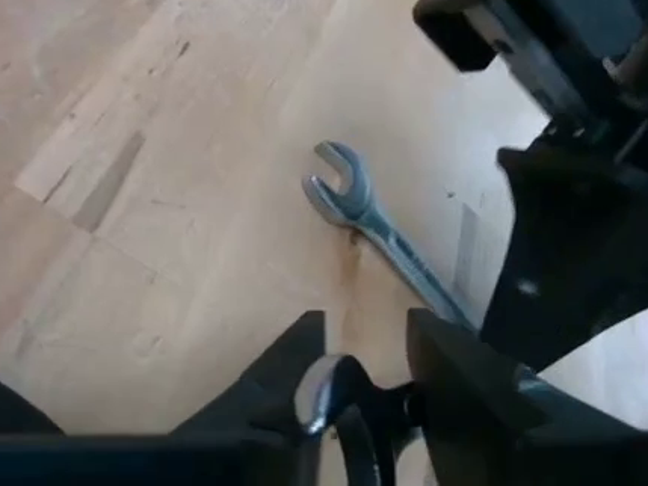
Q1. Which of the surface at 444,477 and the surface at 330,121 is the camera farther from?
a) the surface at 444,477
b) the surface at 330,121
A1. b

Q2. Find the depth of the surface at 5,302.
a) 5.7 in
b) 2.8 in
c) 11.5 in
d) 23.0 in
A2. b

Q3. I need to know if the surface at 29,471 is closer than 0.6 in to the camera.
a) Yes
b) No
A3. b

Q4. I want to know how far the surface at 29,471 is from the surface at 444,477.
a) 2.6 in
b) 1.2 in
A4. a

Q5. So how far away from us is the surface at 160,228 in this picture?
a) 0.5 in
b) 3.6 in
c) 0.9 in
d) 1.8 in
A5. b

Q6. What is the depth value of the surface at 166,335?
a) 3.5 in
b) 6.7 in
c) 1.8 in
d) 12.9 in
A6. a

